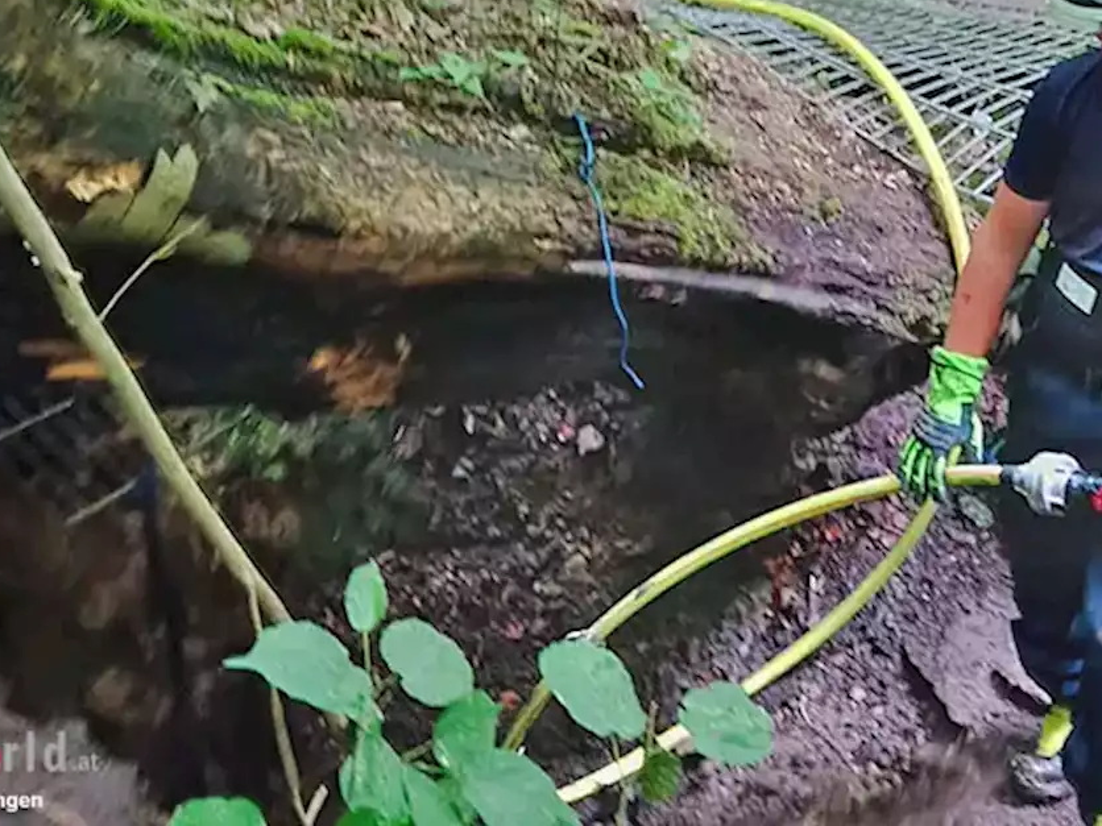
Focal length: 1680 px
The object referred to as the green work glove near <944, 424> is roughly 1 ft long.
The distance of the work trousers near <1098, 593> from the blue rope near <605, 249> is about 4 ft.
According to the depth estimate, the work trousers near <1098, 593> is 10 ft from the camera.
